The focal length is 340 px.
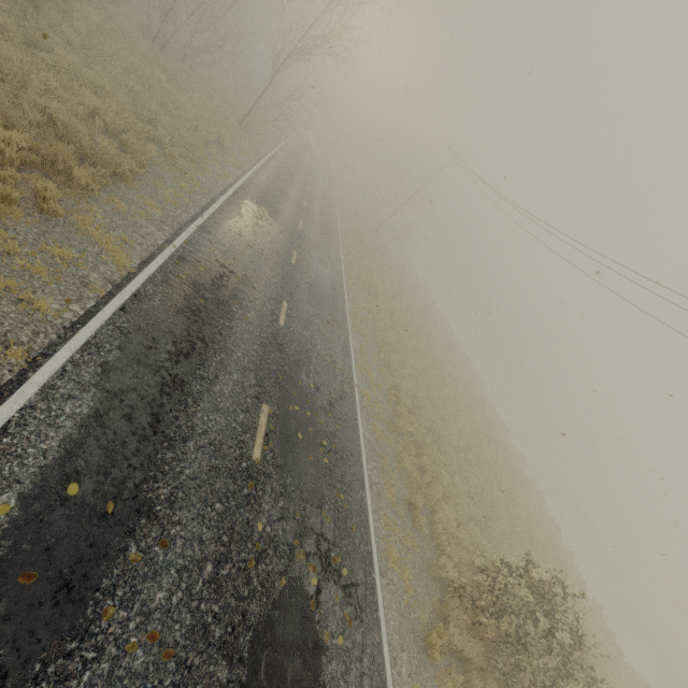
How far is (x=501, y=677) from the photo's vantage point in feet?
27.7

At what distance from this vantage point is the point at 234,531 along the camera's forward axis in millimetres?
5527

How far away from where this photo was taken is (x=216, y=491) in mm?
5715

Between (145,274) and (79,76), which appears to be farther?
(79,76)

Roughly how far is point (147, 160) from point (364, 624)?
14.1 meters

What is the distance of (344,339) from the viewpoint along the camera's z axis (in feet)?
46.9

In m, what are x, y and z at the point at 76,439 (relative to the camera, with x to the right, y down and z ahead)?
(-3.66, 1.30, 4.71)

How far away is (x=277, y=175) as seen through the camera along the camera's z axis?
22.8 m

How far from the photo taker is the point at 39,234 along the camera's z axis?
6488 mm

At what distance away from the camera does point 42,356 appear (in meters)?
5.14

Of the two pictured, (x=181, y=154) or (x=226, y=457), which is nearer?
(x=226, y=457)

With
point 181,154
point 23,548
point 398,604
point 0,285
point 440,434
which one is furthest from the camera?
point 440,434

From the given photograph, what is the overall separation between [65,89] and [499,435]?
29385 millimetres

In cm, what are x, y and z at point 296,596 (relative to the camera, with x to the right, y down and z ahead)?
(-79, 415, 566)

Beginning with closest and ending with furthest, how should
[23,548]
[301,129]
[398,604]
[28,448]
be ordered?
1. [23,548]
2. [28,448]
3. [398,604]
4. [301,129]

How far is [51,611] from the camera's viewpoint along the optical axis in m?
3.56

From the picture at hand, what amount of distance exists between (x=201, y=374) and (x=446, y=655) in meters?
8.35

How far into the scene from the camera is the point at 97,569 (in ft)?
13.2

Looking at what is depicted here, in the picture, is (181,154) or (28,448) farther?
(181,154)

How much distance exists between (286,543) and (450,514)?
733 centimetres

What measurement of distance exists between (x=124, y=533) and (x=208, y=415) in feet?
7.85

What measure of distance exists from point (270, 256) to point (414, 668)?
499 inches

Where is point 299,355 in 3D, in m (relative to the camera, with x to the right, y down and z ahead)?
(-1.36, 0.34, 10.50)
